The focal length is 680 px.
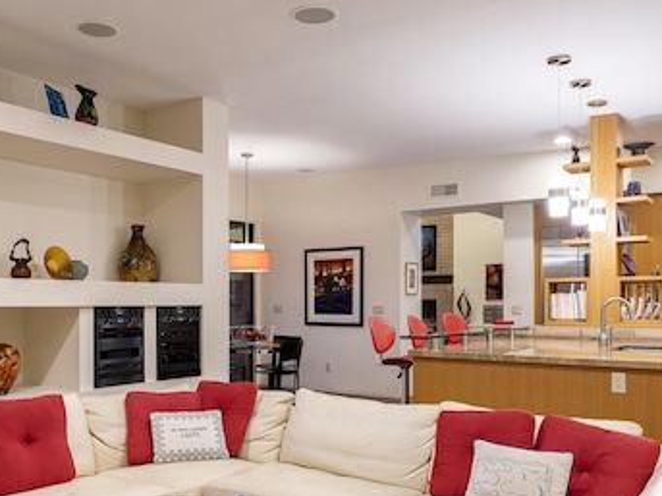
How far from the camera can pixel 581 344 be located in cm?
579

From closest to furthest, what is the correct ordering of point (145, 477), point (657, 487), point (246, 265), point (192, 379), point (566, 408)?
point (657, 487) → point (145, 477) → point (566, 408) → point (192, 379) → point (246, 265)

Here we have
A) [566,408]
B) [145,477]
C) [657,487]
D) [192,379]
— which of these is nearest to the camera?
[657,487]

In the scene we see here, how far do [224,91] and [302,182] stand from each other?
3.94 meters

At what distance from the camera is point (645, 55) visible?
498cm

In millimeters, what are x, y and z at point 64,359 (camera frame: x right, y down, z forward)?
(-1859, 777, 4520)

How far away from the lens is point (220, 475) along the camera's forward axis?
3226mm

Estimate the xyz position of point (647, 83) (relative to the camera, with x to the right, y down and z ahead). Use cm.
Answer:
(236, -122, 560)

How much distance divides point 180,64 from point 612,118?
152 inches

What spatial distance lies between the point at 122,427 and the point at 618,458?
7.64 ft

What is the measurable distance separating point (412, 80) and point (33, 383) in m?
3.60

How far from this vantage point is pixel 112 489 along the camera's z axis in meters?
2.90

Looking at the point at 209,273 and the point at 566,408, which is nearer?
the point at 566,408

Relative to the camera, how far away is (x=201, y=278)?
546 centimetres

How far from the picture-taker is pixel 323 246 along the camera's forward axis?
9164 millimetres

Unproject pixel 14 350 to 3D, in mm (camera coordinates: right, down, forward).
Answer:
(-2083, 668, 4229)

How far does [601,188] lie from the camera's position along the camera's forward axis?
6.36 metres

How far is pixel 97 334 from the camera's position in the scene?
4574 mm

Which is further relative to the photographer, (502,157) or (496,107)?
(502,157)

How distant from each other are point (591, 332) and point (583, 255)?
2.02 m

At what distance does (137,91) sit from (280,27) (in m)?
1.64

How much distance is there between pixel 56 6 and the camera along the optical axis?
3.83 m

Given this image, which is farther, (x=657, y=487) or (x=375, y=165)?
(x=375, y=165)
